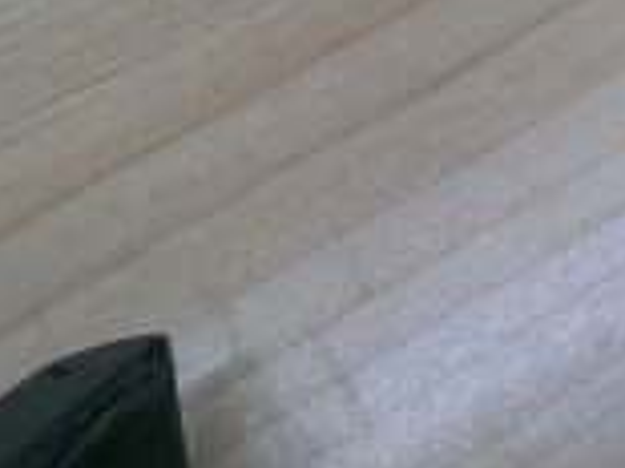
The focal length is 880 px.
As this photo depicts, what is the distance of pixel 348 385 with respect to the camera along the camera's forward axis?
0.337 feet

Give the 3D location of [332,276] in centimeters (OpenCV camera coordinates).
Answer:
(0.3, 0.5, 10.7)

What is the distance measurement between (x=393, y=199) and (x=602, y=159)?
0.086 ft

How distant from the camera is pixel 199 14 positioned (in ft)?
0.406

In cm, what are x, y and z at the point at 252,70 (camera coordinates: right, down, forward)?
(-0.7, -2.1, 11.9)

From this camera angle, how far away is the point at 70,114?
0.123m

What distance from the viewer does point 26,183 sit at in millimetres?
121

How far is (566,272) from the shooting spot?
0.331ft

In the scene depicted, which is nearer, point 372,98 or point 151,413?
point 151,413

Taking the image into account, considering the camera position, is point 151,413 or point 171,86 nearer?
point 151,413

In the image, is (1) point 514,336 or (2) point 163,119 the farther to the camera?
(2) point 163,119

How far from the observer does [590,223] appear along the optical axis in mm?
102

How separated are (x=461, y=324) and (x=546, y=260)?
0.013 meters

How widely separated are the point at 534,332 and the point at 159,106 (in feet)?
0.184

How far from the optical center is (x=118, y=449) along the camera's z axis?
0.257 ft

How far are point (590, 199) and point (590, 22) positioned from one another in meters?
0.024

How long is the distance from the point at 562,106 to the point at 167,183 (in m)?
0.050

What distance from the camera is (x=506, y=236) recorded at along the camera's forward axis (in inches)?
4.09

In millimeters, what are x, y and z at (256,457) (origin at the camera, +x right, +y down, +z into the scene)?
(-6, 26, 102)

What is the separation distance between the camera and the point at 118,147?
12.0cm

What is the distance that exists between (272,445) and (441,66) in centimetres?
5.1
